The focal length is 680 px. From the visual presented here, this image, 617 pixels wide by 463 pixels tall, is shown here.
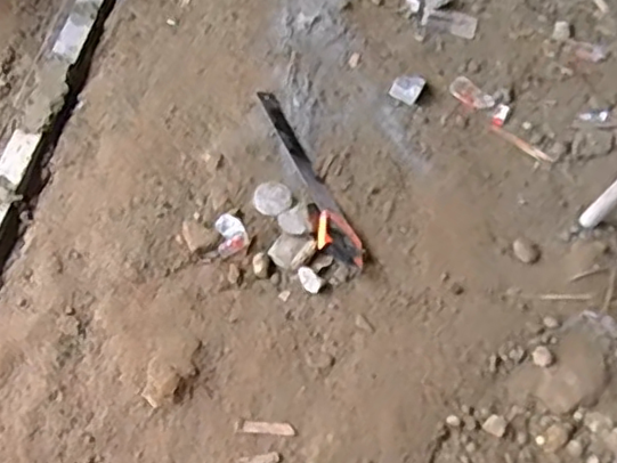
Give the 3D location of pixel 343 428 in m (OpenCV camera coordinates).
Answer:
(0.074, 0.420, 1.430)

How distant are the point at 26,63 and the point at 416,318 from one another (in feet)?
4.143

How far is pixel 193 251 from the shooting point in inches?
63.52

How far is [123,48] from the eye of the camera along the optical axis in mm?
1942

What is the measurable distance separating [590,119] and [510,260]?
1.711 ft

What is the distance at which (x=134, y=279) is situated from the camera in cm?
156.1

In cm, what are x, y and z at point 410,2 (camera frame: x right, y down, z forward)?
(28.6, -65.8, 211.6)

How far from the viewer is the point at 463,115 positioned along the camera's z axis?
1934 mm

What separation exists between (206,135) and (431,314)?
2.375 feet

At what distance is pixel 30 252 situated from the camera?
5.130 ft

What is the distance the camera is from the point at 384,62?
198.1 centimetres

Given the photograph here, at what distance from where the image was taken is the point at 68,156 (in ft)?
5.674

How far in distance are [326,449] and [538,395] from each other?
0.496 meters

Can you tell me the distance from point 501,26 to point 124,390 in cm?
150.9

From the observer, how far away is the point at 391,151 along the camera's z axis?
6.090 feet

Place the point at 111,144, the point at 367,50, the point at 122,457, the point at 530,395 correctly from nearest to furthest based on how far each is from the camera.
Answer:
the point at 122,457, the point at 530,395, the point at 111,144, the point at 367,50

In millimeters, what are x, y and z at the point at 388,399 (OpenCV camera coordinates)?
(171, 367, 1472)

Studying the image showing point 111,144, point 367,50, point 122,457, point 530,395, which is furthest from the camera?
point 367,50

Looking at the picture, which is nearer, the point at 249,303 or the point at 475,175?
the point at 249,303

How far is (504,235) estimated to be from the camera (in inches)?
68.98

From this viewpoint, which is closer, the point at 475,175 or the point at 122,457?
the point at 122,457

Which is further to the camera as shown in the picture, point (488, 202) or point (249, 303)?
point (488, 202)

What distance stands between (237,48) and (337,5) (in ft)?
1.083
